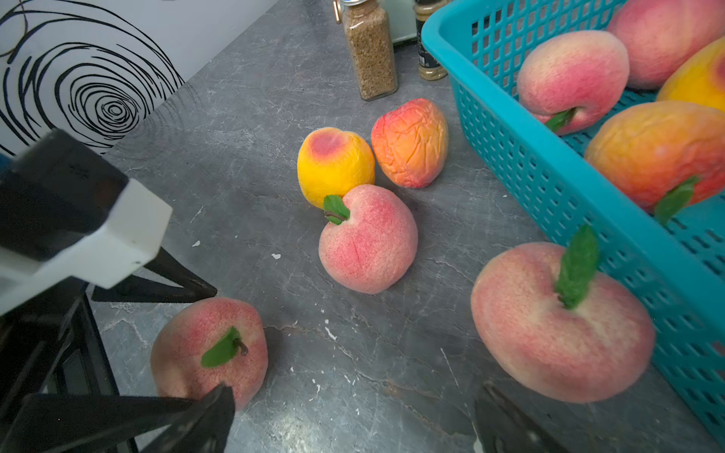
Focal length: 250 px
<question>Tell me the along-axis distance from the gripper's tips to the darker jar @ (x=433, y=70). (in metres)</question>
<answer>About 0.301 m</answer>
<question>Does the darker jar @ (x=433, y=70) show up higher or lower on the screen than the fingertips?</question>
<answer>Higher</answer>
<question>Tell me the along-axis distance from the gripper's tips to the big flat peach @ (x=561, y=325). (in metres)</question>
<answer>About 0.027 m</answer>
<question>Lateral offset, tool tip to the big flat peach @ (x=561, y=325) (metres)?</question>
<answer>Right: 0.098 m</answer>
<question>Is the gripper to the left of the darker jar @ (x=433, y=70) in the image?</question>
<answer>Yes</answer>
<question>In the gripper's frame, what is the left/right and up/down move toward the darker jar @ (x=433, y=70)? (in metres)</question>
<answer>Right: 0.095 m, up: 0.108 m</answer>
